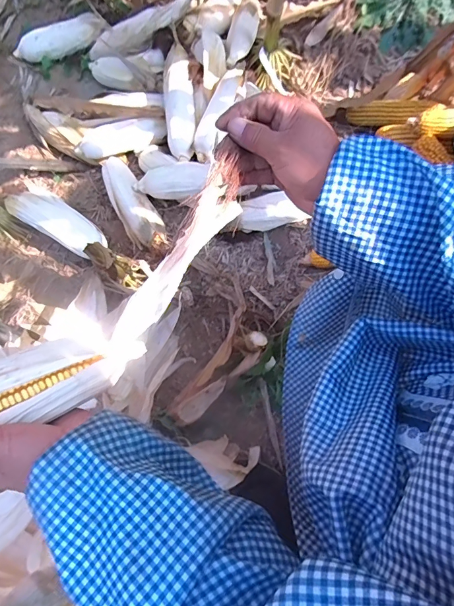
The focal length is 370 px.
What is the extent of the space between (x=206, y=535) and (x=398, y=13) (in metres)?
1.215

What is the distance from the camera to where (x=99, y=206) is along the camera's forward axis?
843 millimetres

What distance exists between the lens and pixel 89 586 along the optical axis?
0.795 feet

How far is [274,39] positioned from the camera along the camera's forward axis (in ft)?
2.739

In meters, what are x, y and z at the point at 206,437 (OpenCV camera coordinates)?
(-0.039, 0.261, 0.727)

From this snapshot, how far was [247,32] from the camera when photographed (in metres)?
0.831

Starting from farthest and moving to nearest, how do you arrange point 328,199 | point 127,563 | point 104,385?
point 104,385, point 328,199, point 127,563

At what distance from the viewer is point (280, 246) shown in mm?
822

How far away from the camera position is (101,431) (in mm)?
281

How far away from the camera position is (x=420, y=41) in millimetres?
969

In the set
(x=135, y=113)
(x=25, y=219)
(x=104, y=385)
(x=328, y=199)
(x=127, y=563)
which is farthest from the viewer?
(x=135, y=113)

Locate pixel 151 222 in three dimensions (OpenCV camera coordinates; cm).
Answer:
(-15.4, -16.3, 75.9)

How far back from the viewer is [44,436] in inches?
10.96

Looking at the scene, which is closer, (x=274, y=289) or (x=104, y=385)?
(x=104, y=385)

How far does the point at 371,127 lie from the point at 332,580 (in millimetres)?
917

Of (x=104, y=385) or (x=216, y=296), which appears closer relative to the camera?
(x=104, y=385)

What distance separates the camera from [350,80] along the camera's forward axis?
0.956 meters

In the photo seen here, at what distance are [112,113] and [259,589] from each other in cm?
87.7

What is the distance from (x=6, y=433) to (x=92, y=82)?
896 millimetres

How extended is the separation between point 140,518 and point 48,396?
0.401 feet

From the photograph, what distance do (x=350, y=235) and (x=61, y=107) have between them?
0.801 m

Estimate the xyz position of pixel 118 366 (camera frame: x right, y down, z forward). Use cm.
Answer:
(-9.9, 5.7, 34.0)

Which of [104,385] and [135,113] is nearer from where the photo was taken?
[104,385]
